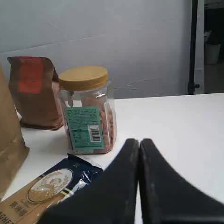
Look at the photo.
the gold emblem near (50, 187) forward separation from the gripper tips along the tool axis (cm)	19
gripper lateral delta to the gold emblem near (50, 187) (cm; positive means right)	-13
